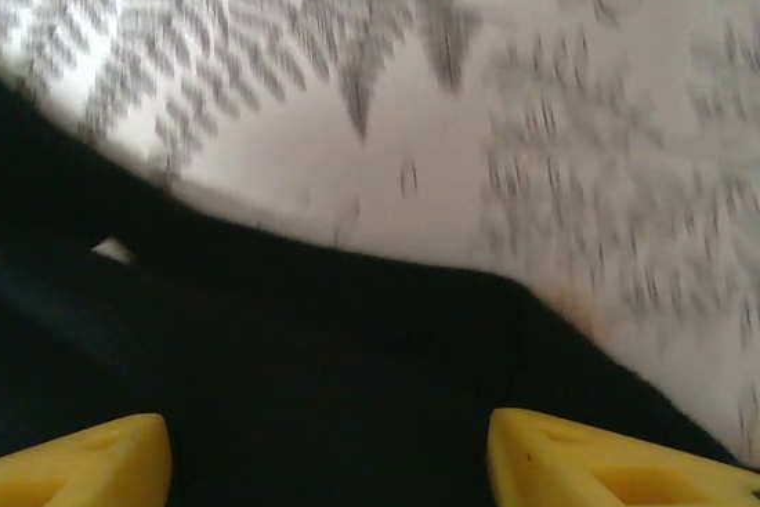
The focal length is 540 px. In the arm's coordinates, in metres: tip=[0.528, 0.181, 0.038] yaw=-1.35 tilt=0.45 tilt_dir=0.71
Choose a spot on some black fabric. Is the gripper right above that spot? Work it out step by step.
Black fabric: pixel (325, 384)
Where the gripper would land: (331, 432)
Gap right in the image ≈ -0.002 m
Gap up in the image ≈ 0.008 m
Image right, in the arm's axes = (cos(yaw), sin(yaw)) = (cos(-1.35), sin(-1.35)) = (0.219, -0.976)
Image up, in the arm's axes = (-sin(yaw), cos(yaw)) = (0.976, 0.219)
Move = gap right × image right + gap up × image up = -0.002 × (0.219, -0.976) + 0.008 × (0.976, 0.219) = (0.007, 0.004) m
New position = tip + move = (0.528, 0.181) + (0.007, 0.004) = (0.535, 0.185) m
Length of the move = √(0.007² + 0.004²) = 0.008 m
Lined up (within 0.02 m)? 0.008 < 0.02, so yes
